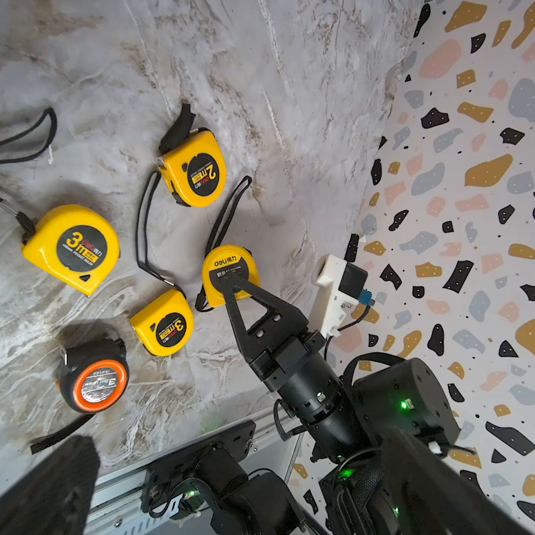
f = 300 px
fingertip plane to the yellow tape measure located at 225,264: 22 centimetres
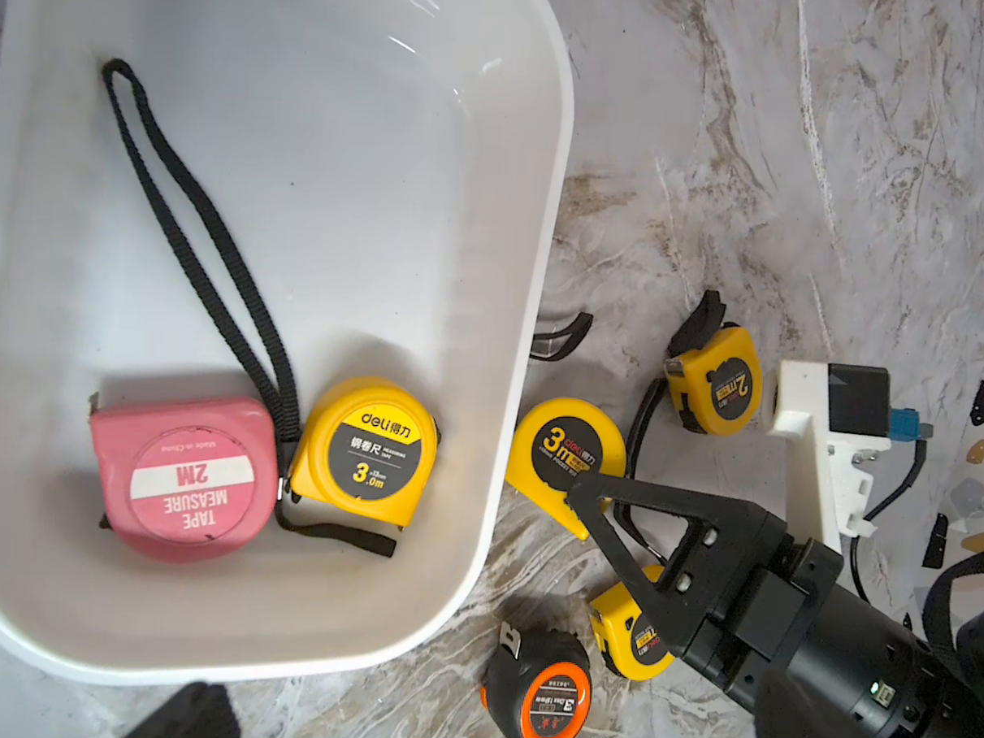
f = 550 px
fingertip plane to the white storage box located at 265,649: 8 centimetres
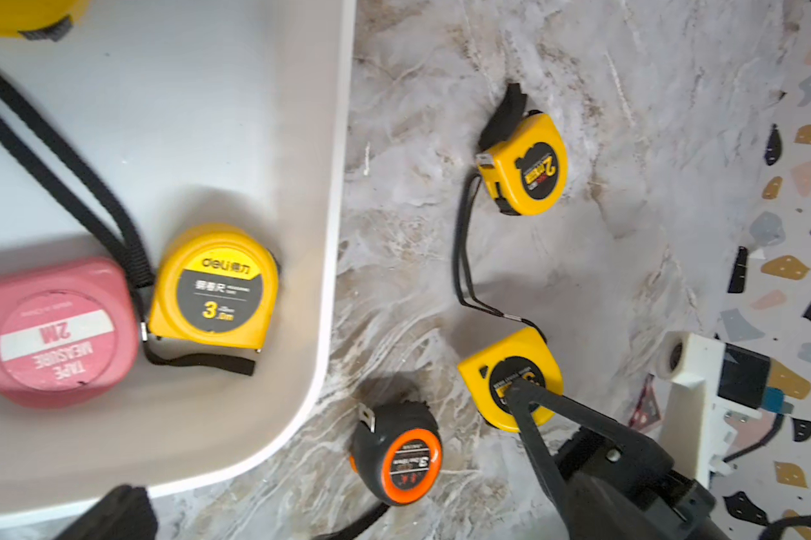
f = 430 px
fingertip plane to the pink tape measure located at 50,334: 9 centimetres
